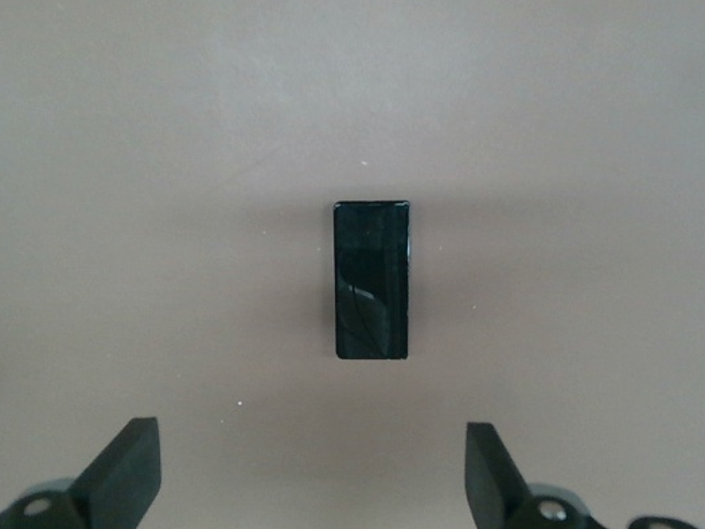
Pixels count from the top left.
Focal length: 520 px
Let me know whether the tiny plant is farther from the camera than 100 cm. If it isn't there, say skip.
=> skip
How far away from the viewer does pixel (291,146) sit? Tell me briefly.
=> 48.3 cm or so.
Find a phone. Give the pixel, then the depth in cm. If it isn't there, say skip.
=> (372,279), 50.4 cm
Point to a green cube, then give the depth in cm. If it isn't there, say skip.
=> skip
